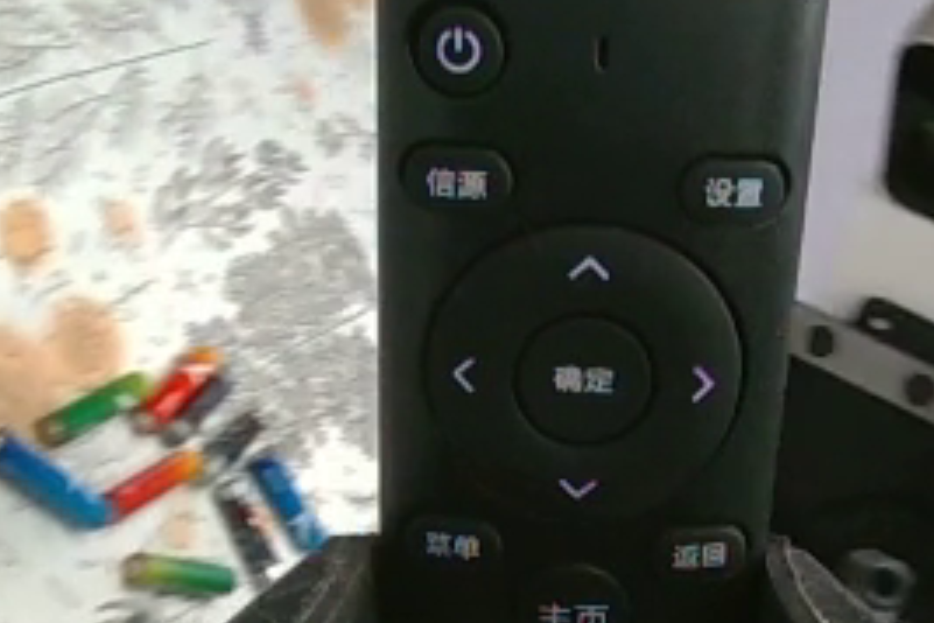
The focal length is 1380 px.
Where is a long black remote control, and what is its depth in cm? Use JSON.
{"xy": [596, 96], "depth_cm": 12.3}
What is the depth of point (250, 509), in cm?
48.1
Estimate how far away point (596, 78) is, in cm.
12.2
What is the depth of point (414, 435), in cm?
13.3
